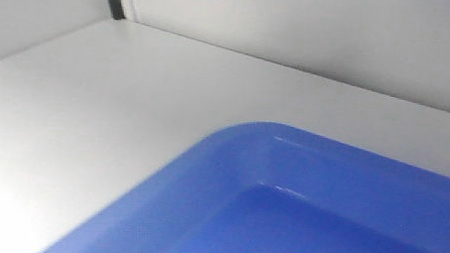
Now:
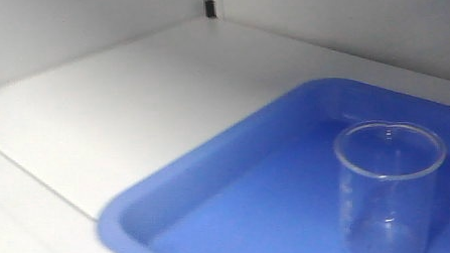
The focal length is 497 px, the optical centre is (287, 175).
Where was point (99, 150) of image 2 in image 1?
out of view
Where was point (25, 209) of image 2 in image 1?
out of view
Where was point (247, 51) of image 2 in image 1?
[155, 71]
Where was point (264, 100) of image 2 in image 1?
[165, 153]
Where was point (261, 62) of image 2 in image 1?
[172, 88]
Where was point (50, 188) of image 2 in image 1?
out of view
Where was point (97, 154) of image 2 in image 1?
out of view
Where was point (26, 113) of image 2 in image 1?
out of view
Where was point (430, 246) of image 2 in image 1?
out of view
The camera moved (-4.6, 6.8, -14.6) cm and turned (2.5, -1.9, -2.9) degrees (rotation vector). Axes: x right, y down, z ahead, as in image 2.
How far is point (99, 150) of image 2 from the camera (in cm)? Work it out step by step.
Same point in image 1: out of view, so can't triangulate
Depth by eye ~ 41.3 cm
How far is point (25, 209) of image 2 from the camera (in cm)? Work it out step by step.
Same point in image 1: out of view, so can't triangulate
Depth by eye ~ 35.2 cm
